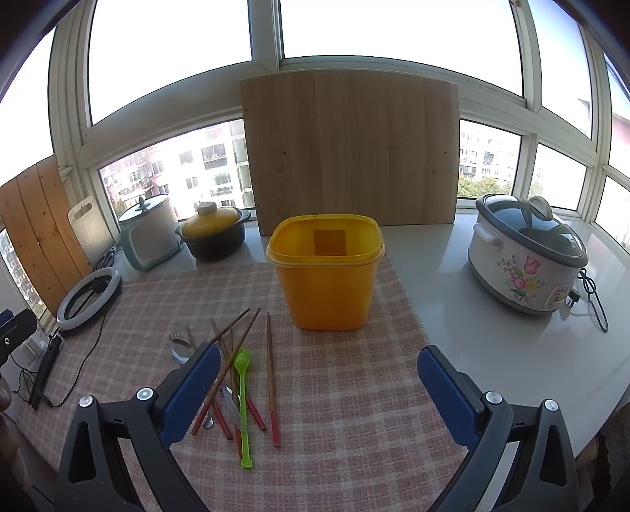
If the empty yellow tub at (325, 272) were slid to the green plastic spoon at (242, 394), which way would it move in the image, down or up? down
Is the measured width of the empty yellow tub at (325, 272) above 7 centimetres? yes
